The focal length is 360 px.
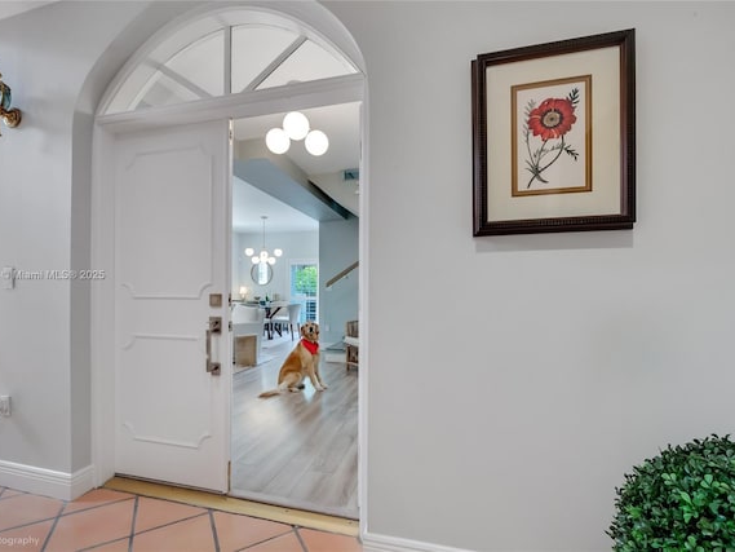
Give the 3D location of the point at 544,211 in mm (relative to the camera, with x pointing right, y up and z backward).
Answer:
(680, 249, -1435)

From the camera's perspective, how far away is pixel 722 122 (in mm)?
1323

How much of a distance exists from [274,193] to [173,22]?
3749mm

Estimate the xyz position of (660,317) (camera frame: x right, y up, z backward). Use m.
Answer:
(1.06, -0.15, -1.36)

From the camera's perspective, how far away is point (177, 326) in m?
2.08

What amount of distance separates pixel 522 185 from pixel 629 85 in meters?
0.48

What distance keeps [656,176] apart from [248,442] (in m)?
2.89

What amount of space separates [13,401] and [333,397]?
2.59 metres

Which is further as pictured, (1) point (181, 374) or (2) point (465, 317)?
(1) point (181, 374)

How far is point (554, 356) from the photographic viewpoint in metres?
1.44

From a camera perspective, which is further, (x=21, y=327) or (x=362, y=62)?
(x=21, y=327)

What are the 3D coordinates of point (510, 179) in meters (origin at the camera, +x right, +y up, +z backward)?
(0.56, 0.38, -1.46)

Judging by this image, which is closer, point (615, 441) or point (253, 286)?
point (615, 441)

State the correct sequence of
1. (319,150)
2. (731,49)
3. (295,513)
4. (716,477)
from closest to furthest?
(716,477) < (731,49) < (295,513) < (319,150)

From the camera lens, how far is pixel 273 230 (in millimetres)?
10469

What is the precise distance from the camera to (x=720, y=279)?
133cm

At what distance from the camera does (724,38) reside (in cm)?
132

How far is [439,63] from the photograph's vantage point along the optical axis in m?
1.54

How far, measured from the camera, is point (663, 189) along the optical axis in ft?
4.47

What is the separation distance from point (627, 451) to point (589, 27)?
1.59 metres

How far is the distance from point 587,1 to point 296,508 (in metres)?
2.62

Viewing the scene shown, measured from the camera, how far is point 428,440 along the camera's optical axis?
5.05ft

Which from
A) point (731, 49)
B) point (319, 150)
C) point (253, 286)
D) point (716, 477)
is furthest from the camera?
point (253, 286)
